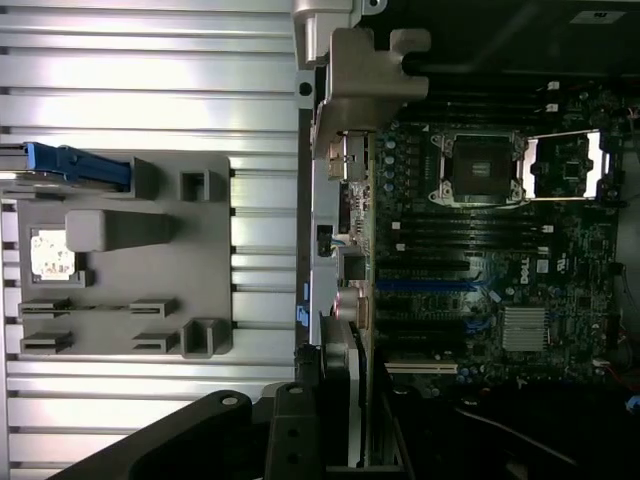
Q1. Find the distance between the surface at [153, 367] and the camera. Use cm. No need to be exact.
A1. 42cm.

Q2. The surface at [153, 367] to the surface at [537, 232], how far? Use cm. No need to be exact.
A2. 42cm.

Q3. Judging by depth only, is the surface at [572, 36] nearer to the viewer than the surface at [216, 179]?
A3. Yes.

Q4. Depth estimate for the surface at [476, 272], please. Use cm. No need to be exact.
A4. 39cm.

Q5. Estimate the distance between the camera and the surface at [537, 232]. Use cm. No need to be exact.
A5. 39cm.

Q6. Let me know the depth of the surface at [214, 428]. Use cm. No need to be exact.
A6. 9cm.

Q7. distance between the surface at [214, 428] and the surface at [216, 179]? Use cm. No need to be exact.
A7. 33cm.

